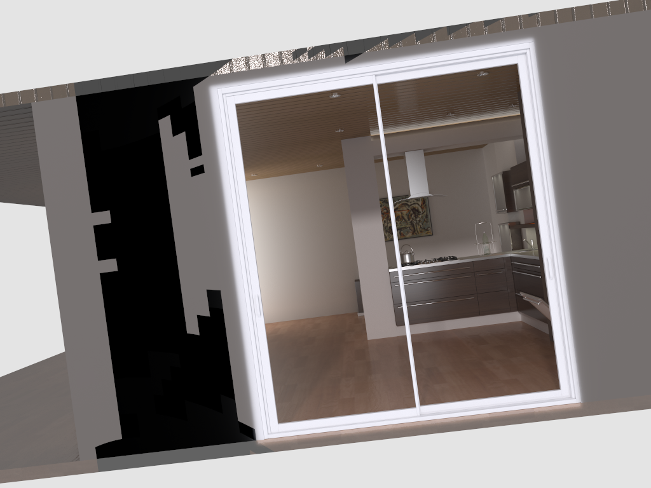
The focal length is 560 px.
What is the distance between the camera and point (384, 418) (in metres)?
4.13

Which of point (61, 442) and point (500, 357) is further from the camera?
point (500, 357)

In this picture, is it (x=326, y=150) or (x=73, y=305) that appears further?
(x=326, y=150)

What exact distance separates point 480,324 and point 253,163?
13.3ft

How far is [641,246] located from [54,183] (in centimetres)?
429

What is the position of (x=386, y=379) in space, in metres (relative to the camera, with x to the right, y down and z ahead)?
(0.58, 1.29, 5.38)

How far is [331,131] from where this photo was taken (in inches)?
269

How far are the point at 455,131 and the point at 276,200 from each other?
4107mm

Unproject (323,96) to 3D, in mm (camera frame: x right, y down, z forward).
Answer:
(-15, -1350, 5171)

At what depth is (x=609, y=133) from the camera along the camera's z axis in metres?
3.99

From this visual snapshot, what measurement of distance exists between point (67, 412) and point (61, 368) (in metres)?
3.17

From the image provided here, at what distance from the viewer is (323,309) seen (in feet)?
34.5

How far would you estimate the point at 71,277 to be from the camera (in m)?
4.20

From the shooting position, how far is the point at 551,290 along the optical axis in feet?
13.4

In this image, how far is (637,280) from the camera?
3996 mm

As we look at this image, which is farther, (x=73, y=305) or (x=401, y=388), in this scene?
(x=401, y=388)

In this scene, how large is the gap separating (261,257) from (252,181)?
1428 mm

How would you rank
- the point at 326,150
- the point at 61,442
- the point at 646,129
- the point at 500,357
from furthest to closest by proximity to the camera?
1. the point at 326,150
2. the point at 500,357
3. the point at 61,442
4. the point at 646,129

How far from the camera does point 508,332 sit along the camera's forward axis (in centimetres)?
680

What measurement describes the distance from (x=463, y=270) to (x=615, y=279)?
11.2 feet

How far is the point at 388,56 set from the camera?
4.07 metres

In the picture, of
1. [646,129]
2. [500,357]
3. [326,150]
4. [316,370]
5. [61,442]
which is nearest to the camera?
[646,129]

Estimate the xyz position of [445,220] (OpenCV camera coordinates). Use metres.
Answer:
(2.22, -0.44, 10.38)
